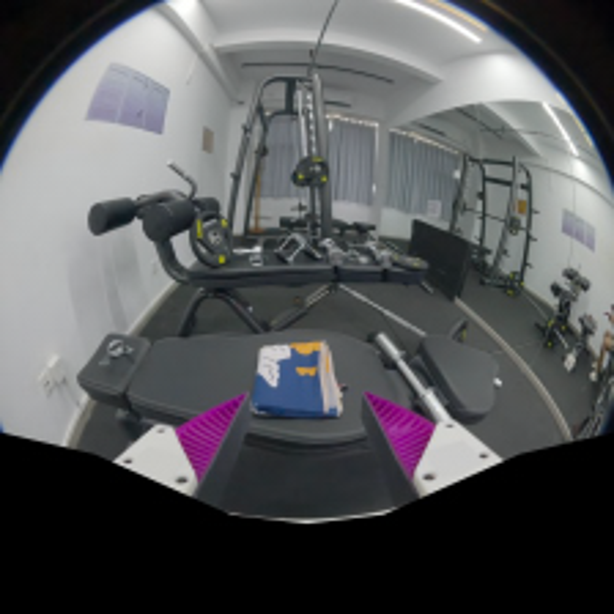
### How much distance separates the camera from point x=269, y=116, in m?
2.78 m.

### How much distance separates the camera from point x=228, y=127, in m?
3.05 m.

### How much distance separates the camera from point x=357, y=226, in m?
3.07 m.

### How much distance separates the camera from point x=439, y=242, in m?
2.55 m.

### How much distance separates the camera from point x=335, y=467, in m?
0.83 m.

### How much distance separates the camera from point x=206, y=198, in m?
1.11 m.

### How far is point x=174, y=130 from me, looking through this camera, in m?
1.45 m.

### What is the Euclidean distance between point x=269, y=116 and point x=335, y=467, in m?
4.13 m.

